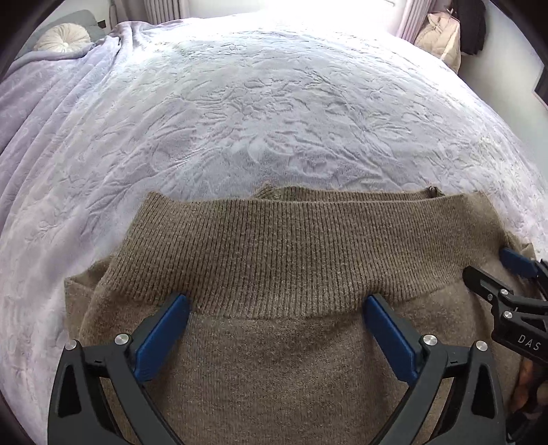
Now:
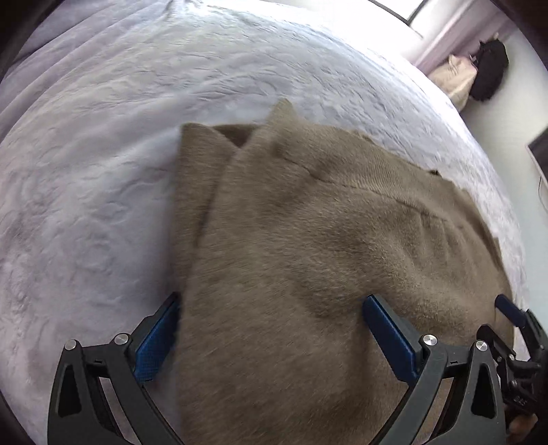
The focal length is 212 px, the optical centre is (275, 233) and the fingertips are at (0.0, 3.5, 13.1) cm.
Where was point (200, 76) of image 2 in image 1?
[104, 168]
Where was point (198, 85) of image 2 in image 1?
[98, 186]
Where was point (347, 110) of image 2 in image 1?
[272, 142]
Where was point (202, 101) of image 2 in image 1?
[93, 217]
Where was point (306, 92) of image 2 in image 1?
[210, 139]
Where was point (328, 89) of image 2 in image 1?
[250, 116]
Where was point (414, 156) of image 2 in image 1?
[400, 174]
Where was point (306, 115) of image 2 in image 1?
[189, 188]
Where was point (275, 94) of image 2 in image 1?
[167, 166]
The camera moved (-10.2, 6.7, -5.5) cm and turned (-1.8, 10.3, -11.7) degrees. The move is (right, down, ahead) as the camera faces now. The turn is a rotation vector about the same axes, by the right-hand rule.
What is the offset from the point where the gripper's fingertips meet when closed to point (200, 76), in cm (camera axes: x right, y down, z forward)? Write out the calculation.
In image 1: (104, 168)
Lens distortion: too large to triangulate
Depth ≈ 17.2 cm
Right of the camera ≈ -8.2 cm
Down from the camera ≈ -17.0 cm
From the fingertips = (right, down, depth) - fingertips = (-8.2, -17.0, 17.2) - (0.0, 3.5, 13.1) = (-8.2, -20.5, 4.1) cm
If I closed now, would that point be between the fingertips? no
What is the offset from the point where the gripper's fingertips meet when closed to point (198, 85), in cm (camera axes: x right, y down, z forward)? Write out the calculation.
In image 1: (98, 186)
Lens distortion: too large to triangulate
Depth ≈ 16.4 cm
Right of the camera ≈ -7.8 cm
Down from the camera ≈ -14.9 cm
From the fingertips = (right, down, depth) - fingertips = (-7.8, -14.9, 16.4) - (0.0, 3.5, 13.1) = (-7.8, -18.4, 3.3) cm
If I closed now, would that point be between the fingertips? no
